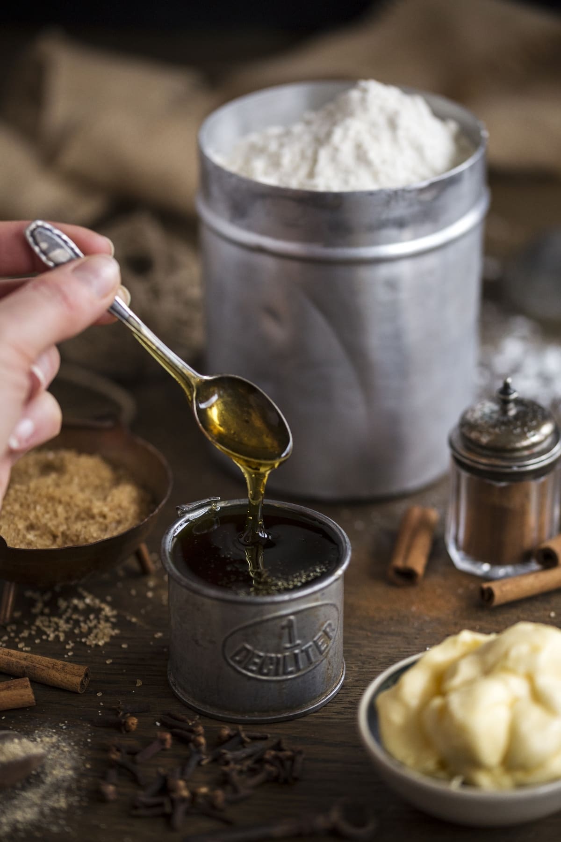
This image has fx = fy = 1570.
Q: In this image, is the metal flour tin located at x=346, y=304 narrower than 70 mm? (yes/no)
A: No.
Q: I want to know how far the rim of metal tin located at x=293, y=193 is from the camera.
A: Roughly 555 mm.
Q: Looking at the cinnamon stick located at x=413, y=546, how wide is it?
A: Roughly 13 mm.
Q: The whole clove located at x=179, y=801 and the rim of metal tin located at x=293, y=193: which is the larger item?
A: The rim of metal tin.
Q: How long is the metal flour tin located at x=346, y=304 in reality?
A: Roughly 158 mm.
